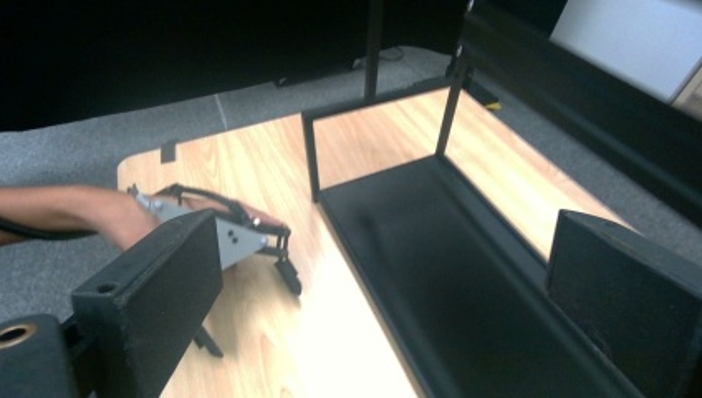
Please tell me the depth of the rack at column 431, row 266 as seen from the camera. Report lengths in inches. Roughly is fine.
15 inches
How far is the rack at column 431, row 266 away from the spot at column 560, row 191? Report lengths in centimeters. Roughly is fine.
23 centimeters
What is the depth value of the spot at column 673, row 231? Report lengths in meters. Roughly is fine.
1.12 meters
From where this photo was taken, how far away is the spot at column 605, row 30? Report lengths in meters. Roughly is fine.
1.33 meters
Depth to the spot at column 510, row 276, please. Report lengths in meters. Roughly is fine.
0.39 meters
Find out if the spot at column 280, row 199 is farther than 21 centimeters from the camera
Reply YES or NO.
YES
